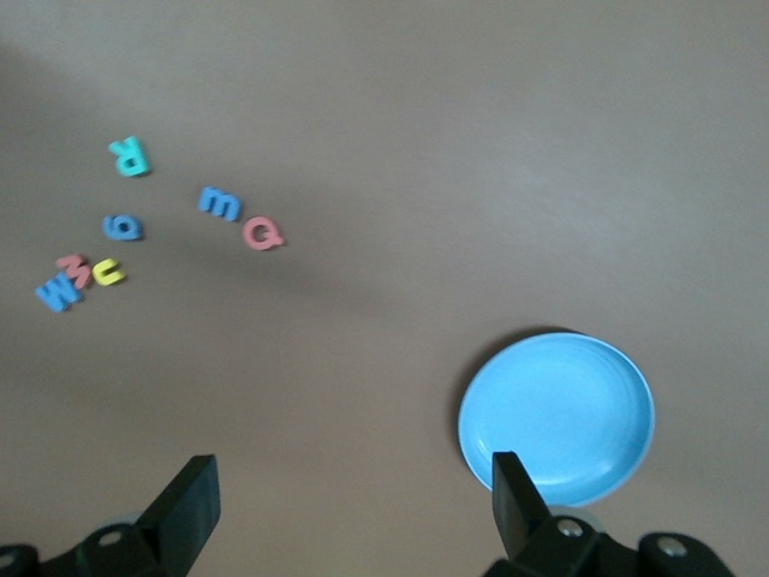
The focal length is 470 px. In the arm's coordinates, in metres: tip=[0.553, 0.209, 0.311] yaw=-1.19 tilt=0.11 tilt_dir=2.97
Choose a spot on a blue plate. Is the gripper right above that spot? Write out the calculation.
Blue plate: pixel (559, 415)
Spot straight below the gripper: (390, 285)
Offset right in the picture ≈ 0.177 m
Offset up in the picture ≈ -0.140 m
Picture right, in the arm's axes = (cos(yaw), sin(yaw)) = (cos(-1.19), sin(-1.19)) = (0.372, -0.928)
Picture up, in the arm's axes = (-sin(yaw), cos(yaw)) = (0.928, 0.372)
Move = offset right × picture right + offset up × picture up = 0.177 × (0.372, -0.928) + (-0.140) × (0.928, 0.372) = (-0.064, -0.216) m
Target = tip + move = (0.553, 0.209) + (-0.064, -0.216) = (0.489, -0.007) m
Length of the move = √((-0.064)² + (-0.216)²) = 0.225 m
Lined up (within 0.02 m)? 0.225 ≥ 0.02, so no
